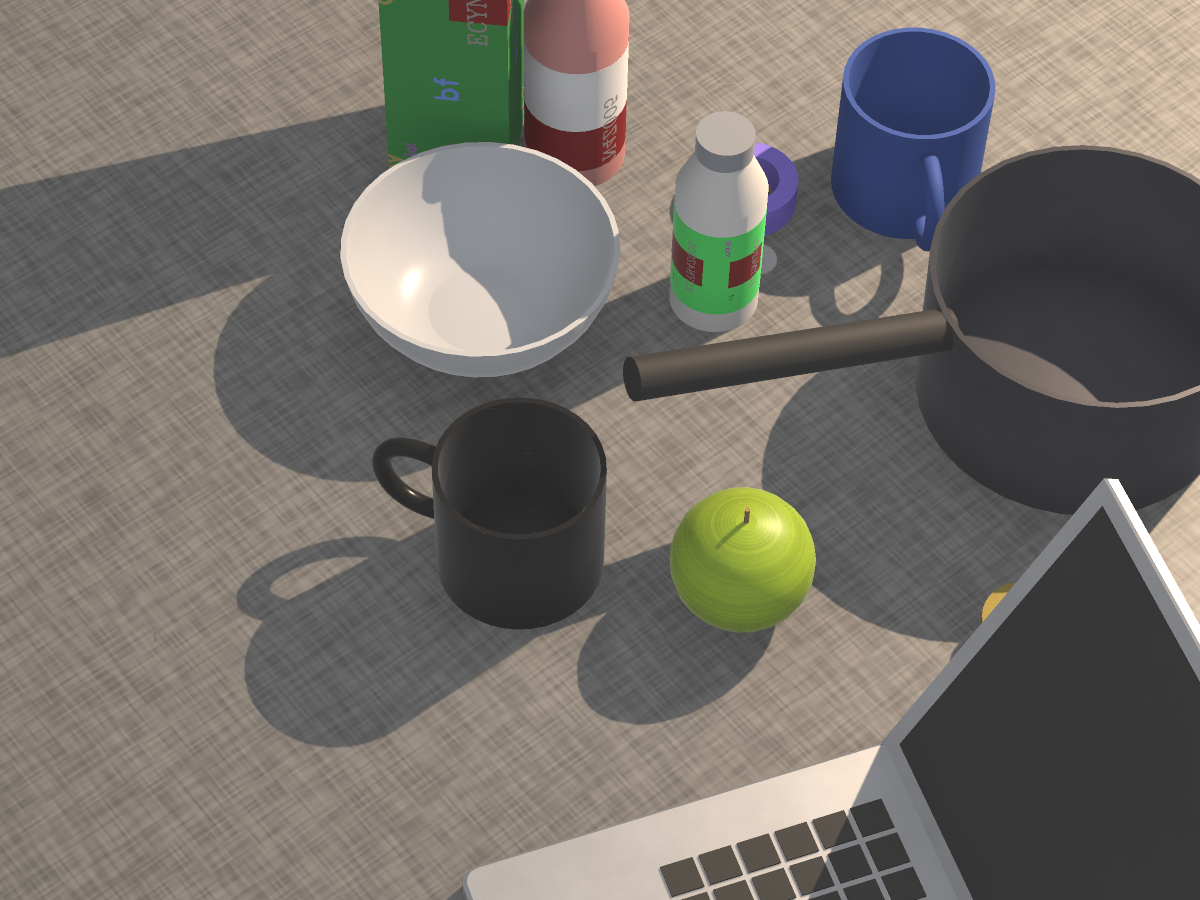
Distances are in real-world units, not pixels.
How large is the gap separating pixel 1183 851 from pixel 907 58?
537 mm

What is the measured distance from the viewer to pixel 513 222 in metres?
1.575

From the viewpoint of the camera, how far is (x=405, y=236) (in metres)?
1.564

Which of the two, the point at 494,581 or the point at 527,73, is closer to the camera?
the point at 494,581

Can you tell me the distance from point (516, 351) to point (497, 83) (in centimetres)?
15.5

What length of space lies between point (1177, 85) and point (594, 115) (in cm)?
34.8

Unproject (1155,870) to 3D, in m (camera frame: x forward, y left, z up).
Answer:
(1.238, -0.235, -0.178)

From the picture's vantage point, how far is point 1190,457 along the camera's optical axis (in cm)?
147.5

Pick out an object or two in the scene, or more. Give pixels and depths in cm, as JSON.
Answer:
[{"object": "mug", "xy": [511, 492], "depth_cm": 148.7}, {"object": "bowl", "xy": [480, 257], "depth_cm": 157.7}]

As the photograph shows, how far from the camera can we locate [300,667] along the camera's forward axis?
4.686 ft

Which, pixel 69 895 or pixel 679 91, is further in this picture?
pixel 679 91

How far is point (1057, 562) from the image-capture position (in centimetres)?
129.4

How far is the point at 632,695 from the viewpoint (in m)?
1.422

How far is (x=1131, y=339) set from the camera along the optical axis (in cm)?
155.2

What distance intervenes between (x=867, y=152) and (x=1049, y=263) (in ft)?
0.388

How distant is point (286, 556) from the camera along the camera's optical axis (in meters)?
1.467

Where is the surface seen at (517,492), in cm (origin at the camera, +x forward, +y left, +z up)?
(148.7, 4.2, -2.2)

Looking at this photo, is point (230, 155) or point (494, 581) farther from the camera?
point (230, 155)
